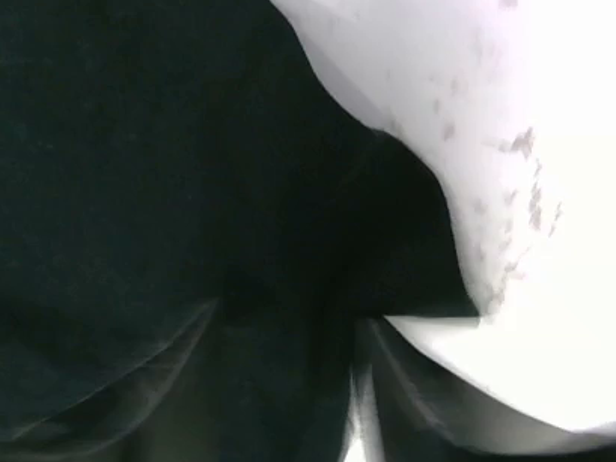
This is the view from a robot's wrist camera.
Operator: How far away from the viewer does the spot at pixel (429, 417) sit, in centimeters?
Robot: ~7.8 cm
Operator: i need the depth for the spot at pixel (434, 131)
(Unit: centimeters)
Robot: ~13.6 cm
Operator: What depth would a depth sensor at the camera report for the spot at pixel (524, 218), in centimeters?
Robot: ~13.7 cm
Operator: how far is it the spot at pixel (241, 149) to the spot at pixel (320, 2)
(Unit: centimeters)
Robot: ~3.8 cm
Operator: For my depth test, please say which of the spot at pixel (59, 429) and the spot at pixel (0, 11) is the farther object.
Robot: the spot at pixel (0, 11)
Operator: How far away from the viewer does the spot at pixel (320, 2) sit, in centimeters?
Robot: ~13.3 cm
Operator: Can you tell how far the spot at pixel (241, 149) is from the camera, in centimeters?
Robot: ~14.3 cm
